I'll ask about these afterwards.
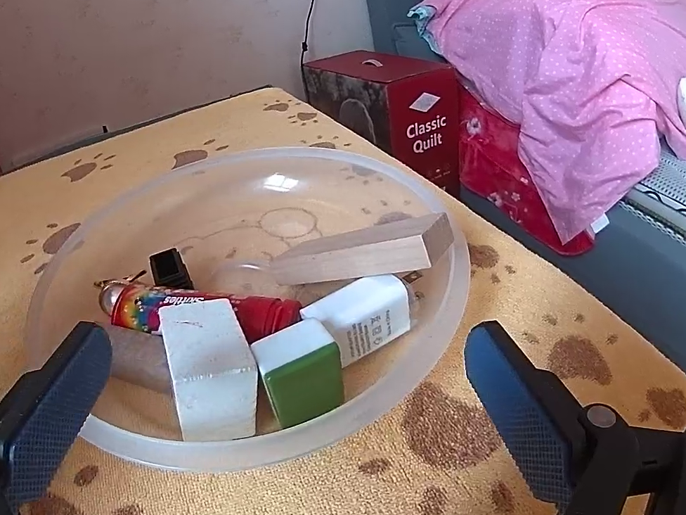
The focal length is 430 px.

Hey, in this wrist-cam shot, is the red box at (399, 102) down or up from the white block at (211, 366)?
up

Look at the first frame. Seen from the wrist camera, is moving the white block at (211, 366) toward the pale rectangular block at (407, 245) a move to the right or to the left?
right

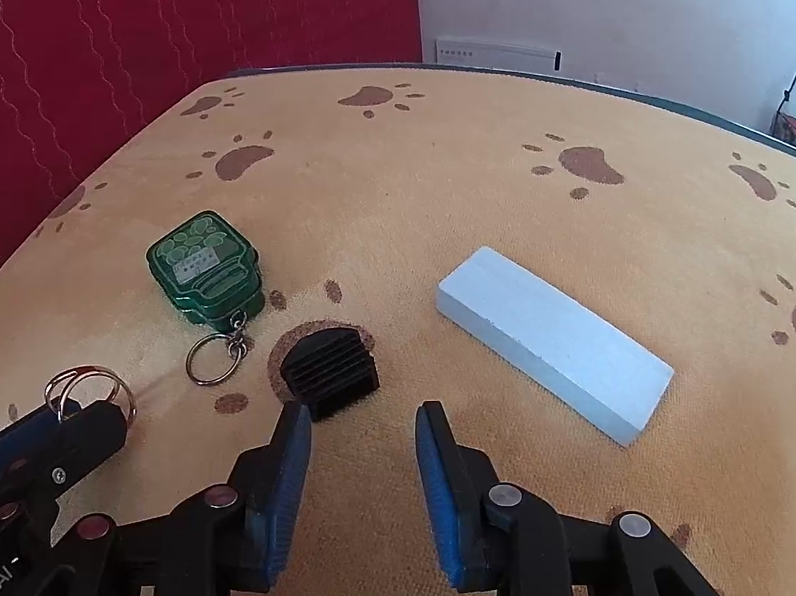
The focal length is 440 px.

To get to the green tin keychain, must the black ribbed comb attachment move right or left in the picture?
left

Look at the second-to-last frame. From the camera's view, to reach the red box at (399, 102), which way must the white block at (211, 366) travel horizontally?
right

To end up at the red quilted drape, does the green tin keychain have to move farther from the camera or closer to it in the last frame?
farther

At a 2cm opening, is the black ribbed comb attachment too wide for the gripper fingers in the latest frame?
Yes

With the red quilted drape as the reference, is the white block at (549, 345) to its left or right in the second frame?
right

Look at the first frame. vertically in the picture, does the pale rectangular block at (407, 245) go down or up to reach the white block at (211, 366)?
down

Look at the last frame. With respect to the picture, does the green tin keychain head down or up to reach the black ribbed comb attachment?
down

